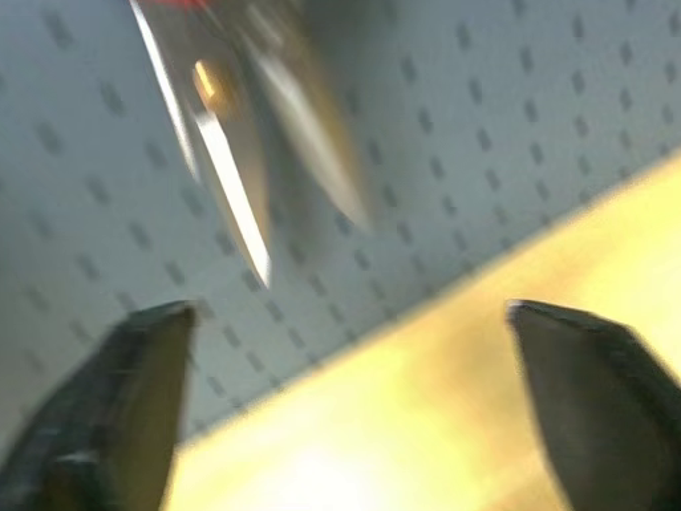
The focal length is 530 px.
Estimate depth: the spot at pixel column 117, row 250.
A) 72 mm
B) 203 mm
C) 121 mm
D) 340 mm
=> B
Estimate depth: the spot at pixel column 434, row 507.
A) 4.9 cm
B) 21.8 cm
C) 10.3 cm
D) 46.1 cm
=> B
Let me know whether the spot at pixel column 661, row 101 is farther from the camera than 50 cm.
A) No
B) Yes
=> A
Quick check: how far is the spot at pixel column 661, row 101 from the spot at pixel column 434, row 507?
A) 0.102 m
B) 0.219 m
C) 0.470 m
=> B
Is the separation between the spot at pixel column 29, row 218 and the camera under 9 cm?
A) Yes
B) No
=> B
